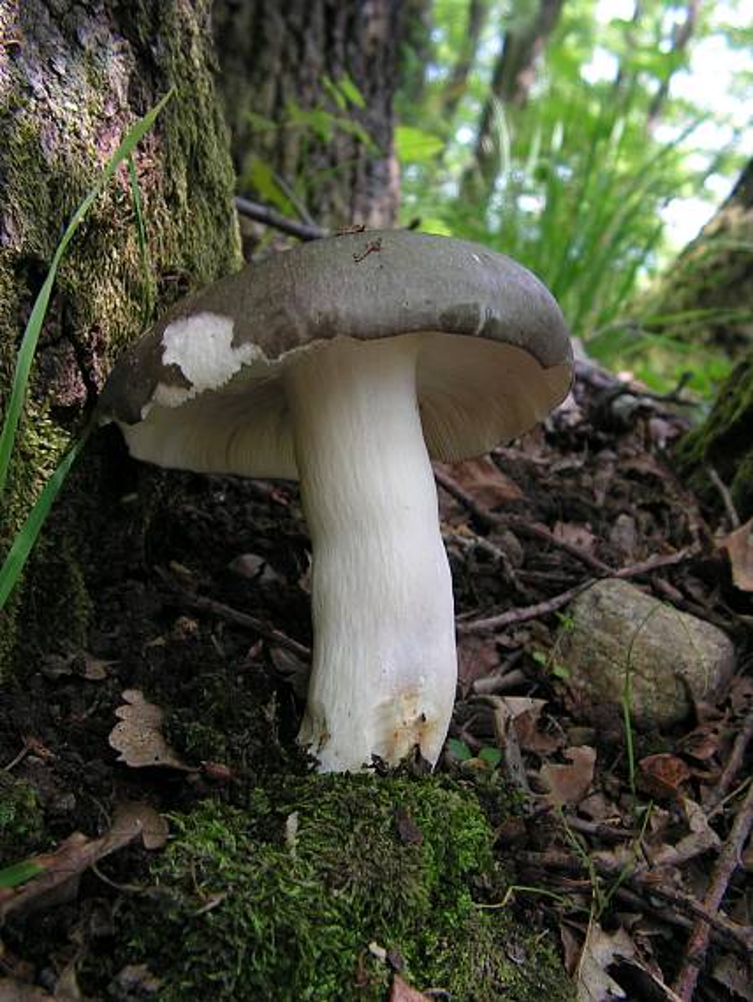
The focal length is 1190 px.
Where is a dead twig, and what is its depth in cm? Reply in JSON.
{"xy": [570, 595], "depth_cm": 32.5}
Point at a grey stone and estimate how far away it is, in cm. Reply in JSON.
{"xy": [639, 654], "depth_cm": 30.3}
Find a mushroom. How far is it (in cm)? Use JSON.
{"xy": [354, 442], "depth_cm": 26.1}
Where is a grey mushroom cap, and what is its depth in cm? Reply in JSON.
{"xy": [322, 304], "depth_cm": 22.5}
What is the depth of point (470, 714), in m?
0.285
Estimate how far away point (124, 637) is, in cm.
27.5
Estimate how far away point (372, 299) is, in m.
0.226
